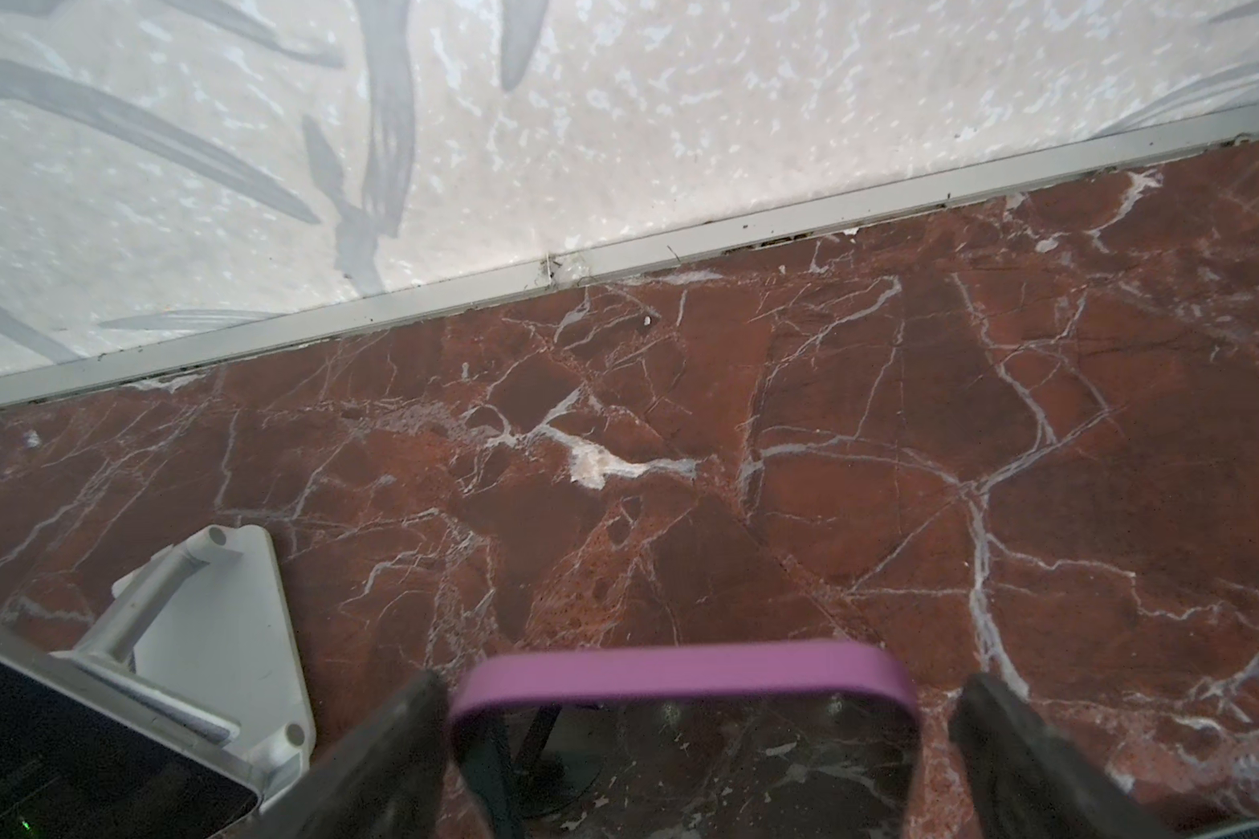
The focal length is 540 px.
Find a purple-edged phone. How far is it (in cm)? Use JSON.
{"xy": [692, 754], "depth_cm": 8.1}
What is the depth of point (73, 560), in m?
0.278
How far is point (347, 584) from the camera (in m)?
0.259
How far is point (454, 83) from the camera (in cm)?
25.1
